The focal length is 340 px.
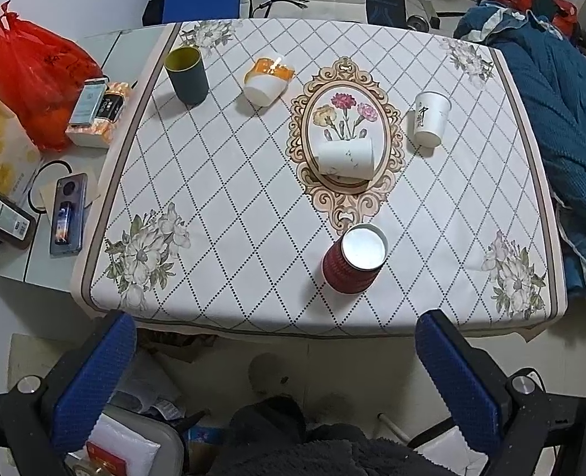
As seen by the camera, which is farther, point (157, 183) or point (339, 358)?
point (339, 358)

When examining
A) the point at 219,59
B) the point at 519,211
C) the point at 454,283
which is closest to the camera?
the point at 454,283

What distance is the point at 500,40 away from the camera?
135.7 cm

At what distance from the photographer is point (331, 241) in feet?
1.796

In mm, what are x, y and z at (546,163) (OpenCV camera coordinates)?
(1065, -283, 1121)

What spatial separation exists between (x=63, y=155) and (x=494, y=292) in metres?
0.893

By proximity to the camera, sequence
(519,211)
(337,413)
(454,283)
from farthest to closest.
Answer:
(337,413)
(519,211)
(454,283)

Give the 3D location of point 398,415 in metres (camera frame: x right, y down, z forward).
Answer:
(0.398, 0.664, 1.116)

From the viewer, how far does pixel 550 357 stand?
3.848 ft

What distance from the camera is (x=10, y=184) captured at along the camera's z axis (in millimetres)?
519

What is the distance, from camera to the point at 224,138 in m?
0.610

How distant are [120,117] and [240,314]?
465 millimetres

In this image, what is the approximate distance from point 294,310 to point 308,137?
312mm

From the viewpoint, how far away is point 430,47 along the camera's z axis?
28.04 inches

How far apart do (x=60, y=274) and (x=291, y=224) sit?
43.1 centimetres

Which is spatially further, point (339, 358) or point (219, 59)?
point (339, 358)

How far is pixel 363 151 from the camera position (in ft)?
1.717

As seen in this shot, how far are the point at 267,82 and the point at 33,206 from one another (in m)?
0.545

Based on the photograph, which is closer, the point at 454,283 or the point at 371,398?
the point at 454,283

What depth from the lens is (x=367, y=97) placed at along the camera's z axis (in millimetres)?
647

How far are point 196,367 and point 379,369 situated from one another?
667 mm

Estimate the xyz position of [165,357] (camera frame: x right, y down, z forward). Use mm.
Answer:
(-467, 455, 1164)

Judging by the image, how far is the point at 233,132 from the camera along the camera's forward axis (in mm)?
614
